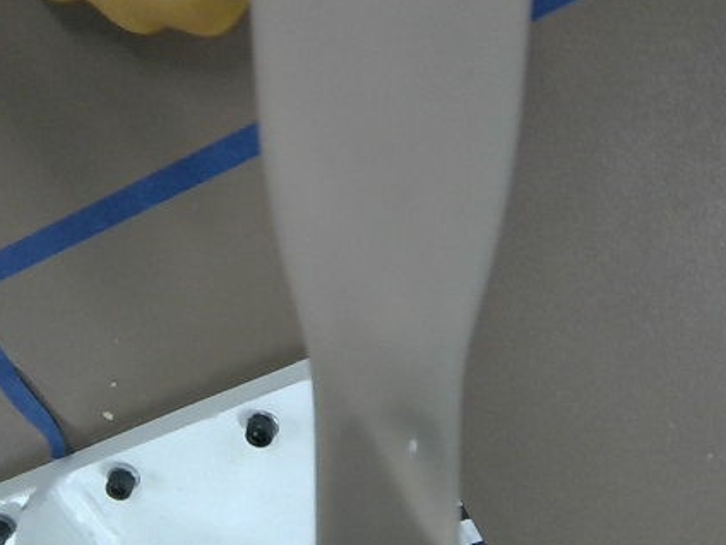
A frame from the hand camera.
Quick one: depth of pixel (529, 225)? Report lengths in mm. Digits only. 259
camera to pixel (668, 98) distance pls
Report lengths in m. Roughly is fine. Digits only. 0.24
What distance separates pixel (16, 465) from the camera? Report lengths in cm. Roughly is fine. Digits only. 31
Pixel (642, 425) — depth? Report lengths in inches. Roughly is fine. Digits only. 11
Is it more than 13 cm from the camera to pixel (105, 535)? yep
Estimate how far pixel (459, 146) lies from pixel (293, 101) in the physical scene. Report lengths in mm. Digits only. 27
